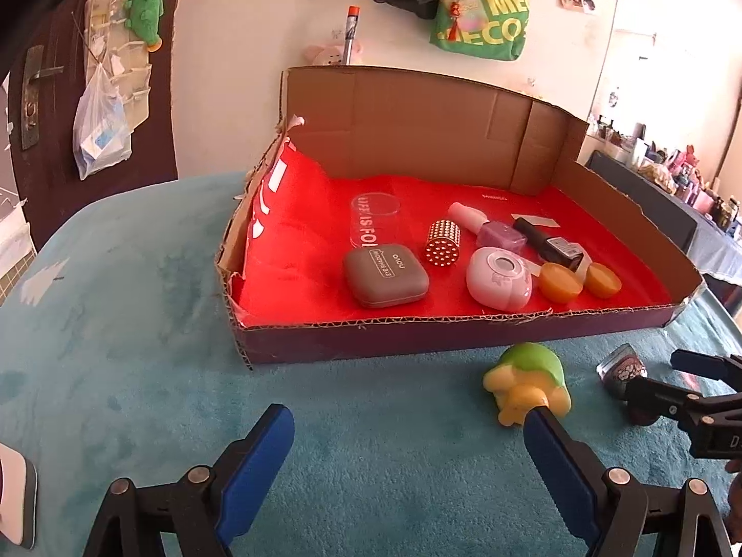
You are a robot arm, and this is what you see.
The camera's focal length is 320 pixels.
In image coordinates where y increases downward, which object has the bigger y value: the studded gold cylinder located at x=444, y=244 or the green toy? The green toy
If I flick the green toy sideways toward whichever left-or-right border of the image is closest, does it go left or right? Right
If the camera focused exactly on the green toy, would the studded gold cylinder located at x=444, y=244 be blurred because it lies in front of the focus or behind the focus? Behind the focus
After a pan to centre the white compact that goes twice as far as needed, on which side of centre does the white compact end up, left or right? Left
